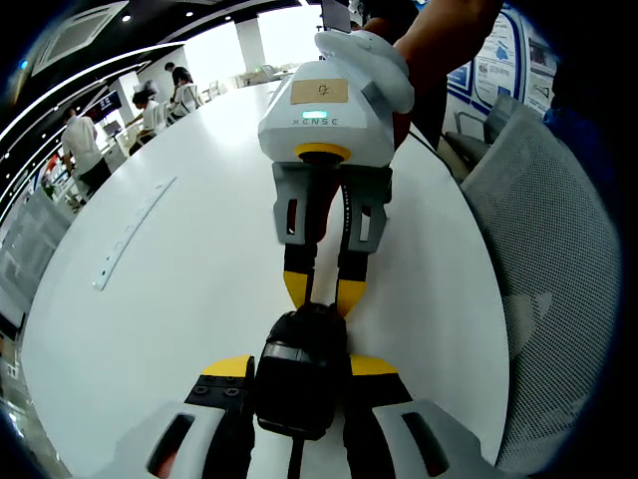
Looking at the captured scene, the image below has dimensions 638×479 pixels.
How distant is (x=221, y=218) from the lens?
0.285 m

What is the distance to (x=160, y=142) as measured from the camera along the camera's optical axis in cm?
65.9

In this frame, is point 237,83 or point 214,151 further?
point 237,83

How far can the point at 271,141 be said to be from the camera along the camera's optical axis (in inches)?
3.49

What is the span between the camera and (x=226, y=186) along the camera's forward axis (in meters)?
0.334

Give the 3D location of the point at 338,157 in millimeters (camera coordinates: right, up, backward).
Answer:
(14, 45, -92)

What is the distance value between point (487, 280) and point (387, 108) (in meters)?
0.227

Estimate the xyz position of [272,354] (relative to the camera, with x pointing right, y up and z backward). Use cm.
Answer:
(-1.6, -4.7, -8.9)

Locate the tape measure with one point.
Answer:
(298, 345)

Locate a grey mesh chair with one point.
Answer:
[558, 229]

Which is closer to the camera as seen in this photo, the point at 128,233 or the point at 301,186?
the point at 301,186

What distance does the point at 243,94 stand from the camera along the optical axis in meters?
1.026

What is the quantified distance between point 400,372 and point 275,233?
0.666ft

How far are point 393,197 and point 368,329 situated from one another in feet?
0.624

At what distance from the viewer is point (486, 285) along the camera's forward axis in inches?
7.05

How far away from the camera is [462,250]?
0.694ft

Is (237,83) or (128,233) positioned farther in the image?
(237,83)

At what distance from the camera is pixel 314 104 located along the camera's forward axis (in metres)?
0.075

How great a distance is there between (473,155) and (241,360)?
192.7cm
